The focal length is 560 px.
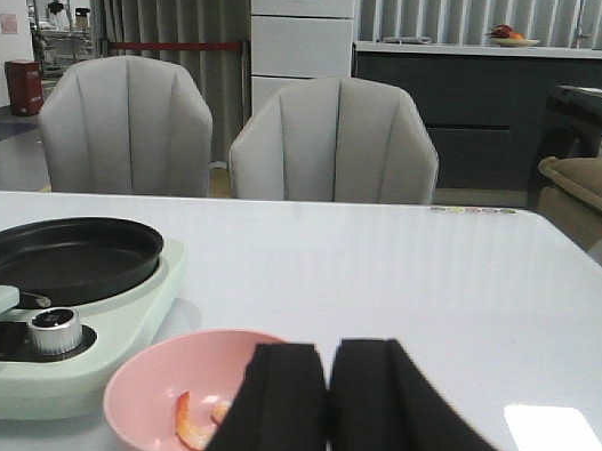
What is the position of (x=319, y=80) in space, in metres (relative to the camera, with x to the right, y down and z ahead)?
(0.045, -0.358, 1.393)

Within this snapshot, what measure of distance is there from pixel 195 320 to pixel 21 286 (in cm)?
15.3

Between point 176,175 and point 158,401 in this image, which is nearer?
point 158,401

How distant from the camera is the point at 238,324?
0.537 m

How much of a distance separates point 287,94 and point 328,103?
0.103 m

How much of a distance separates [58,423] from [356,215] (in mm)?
549

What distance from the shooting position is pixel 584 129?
1.878m

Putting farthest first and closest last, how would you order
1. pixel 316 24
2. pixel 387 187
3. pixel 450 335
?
pixel 316 24
pixel 387 187
pixel 450 335

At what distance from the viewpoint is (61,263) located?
52.5 cm

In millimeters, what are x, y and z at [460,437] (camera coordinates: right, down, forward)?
(22, 30, 78)

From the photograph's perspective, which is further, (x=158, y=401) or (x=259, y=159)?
(x=259, y=159)

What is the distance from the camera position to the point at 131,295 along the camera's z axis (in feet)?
1.501

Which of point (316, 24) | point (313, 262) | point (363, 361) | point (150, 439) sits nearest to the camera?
point (363, 361)

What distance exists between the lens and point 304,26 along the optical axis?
3.187 m

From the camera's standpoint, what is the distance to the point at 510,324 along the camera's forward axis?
1.806 feet

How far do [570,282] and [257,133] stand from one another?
0.836 meters

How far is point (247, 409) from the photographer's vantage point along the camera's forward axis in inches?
3.47

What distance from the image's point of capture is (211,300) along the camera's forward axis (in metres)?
0.581

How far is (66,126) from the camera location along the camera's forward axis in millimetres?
1678

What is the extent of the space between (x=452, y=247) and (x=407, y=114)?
24.59 inches

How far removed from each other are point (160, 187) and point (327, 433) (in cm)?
179.7

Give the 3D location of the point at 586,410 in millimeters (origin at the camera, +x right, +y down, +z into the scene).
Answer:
(218, 141, 427)

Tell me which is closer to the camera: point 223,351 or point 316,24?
point 223,351
